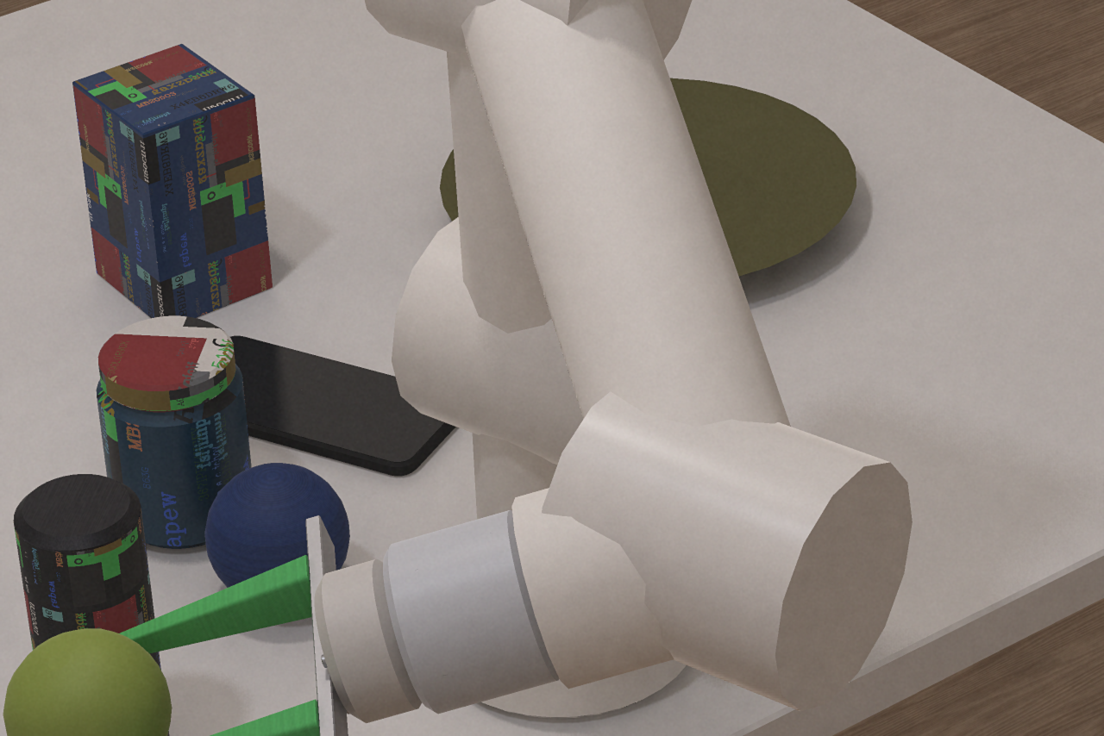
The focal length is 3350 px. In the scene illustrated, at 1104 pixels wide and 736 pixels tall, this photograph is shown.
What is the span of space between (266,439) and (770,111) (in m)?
0.393

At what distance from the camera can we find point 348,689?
3.962 feet

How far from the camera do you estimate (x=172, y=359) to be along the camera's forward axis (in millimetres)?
1559

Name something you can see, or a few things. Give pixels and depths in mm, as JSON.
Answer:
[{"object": "phone", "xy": [333, 409], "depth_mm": 1674}, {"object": "box", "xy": [173, 184], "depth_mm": 1716}]

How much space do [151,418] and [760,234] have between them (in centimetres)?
40.5

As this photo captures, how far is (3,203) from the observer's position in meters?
1.872

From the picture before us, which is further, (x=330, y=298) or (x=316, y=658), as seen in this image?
(x=330, y=298)

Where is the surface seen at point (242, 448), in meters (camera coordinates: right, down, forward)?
(-0.146, 0.038, 1.584)

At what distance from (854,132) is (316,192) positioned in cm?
30.9

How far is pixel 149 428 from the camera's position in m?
1.549

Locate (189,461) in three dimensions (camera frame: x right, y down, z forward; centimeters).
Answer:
(-16.9, 4.4, 156.1)

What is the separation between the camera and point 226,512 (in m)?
1.522

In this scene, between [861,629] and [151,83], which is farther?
[151,83]

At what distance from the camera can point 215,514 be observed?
1.527 m

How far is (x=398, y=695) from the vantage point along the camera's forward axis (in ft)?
3.975

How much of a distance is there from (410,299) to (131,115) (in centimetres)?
33.8

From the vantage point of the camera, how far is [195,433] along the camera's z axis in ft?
5.099

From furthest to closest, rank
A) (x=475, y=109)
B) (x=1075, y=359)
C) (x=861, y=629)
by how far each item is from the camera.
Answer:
1. (x=1075, y=359)
2. (x=475, y=109)
3. (x=861, y=629)
